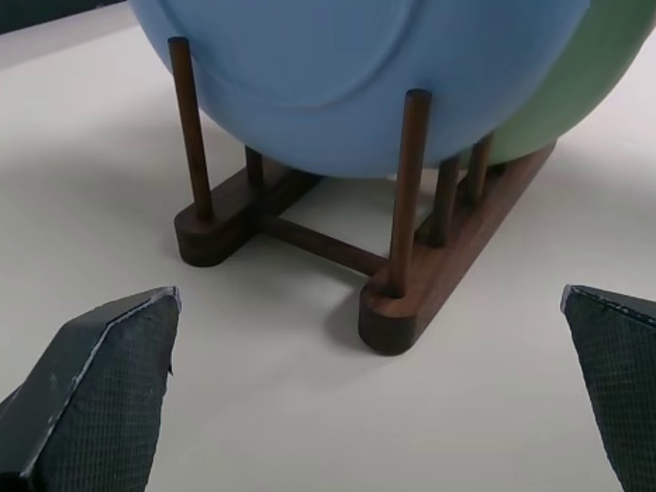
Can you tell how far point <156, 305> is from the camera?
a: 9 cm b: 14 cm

a

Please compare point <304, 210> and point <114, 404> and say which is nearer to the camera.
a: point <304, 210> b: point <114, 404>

b

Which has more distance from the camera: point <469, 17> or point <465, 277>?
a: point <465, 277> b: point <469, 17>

a

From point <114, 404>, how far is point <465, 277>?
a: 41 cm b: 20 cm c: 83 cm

b

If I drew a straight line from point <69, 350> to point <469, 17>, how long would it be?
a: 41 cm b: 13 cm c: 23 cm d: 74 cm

b

